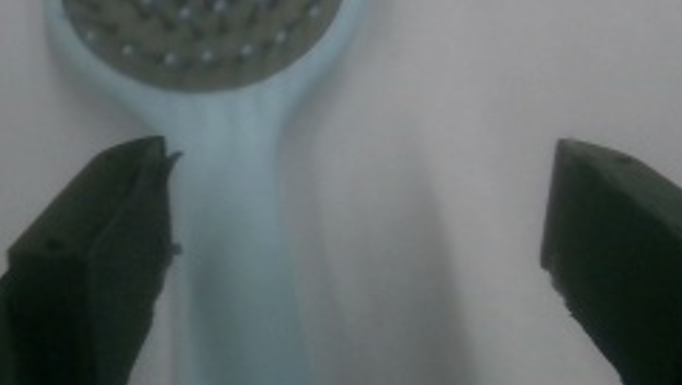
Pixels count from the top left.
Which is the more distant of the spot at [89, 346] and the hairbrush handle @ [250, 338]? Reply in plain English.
The hairbrush handle @ [250, 338] sits farther back.
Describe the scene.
A pale blue hairbrush with a grey bristle pad lies on a plain, light-coloured surface, with its head at the top and its handle running down the left half of the view. Two dark gripper fingers reach in from the left and right edges. The left finger overlaps the side of the brush handle in view.
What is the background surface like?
A plain, pale greyish surface
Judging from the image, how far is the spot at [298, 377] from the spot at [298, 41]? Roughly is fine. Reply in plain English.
About 7 cm.
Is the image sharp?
No, it is soft and grainy, with dim, muted lighting.
